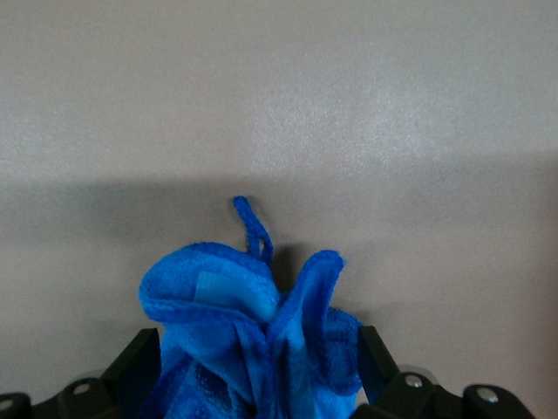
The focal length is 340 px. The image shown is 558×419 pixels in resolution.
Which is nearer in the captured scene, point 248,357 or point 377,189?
point 248,357

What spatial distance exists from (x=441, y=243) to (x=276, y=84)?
11.0cm

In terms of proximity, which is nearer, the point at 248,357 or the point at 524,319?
the point at 248,357

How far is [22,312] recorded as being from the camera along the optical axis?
0.159 metres

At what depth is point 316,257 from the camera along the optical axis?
13.5 cm

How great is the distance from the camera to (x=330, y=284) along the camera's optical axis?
0.453 ft

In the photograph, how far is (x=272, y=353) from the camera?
12.7 centimetres

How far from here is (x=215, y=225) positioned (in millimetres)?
159

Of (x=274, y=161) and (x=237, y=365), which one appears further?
(x=274, y=161)

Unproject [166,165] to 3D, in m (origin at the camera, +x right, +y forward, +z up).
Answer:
(-0.053, 0.154, 0.021)

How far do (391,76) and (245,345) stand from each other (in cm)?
13.2

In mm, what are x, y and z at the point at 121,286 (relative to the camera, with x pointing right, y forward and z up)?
(-76, 160, -36)

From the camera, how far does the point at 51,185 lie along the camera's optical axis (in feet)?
0.502

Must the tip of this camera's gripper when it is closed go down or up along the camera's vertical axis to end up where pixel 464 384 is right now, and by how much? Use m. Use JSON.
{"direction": "down", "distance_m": 0.032}

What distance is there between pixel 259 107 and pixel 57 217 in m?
0.106

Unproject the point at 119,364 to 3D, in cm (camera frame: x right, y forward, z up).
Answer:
(-5.8, 11.9, -5.5)

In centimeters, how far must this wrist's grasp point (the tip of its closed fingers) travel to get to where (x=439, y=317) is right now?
9.2

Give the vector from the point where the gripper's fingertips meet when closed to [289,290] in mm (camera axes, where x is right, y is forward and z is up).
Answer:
(15, 1, 21)

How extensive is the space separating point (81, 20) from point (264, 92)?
0.085m

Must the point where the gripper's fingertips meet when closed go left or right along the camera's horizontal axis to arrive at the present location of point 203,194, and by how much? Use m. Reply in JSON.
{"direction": "left", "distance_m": 0.025}

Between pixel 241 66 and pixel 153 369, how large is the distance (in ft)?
0.450

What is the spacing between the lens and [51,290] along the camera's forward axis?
0.159 metres

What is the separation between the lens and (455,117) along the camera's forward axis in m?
0.158

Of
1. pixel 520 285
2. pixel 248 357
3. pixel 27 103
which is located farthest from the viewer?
pixel 520 285

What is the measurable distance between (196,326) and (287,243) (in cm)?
5.7

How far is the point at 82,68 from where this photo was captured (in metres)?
0.148

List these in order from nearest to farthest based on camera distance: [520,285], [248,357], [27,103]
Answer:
[248,357] < [27,103] < [520,285]
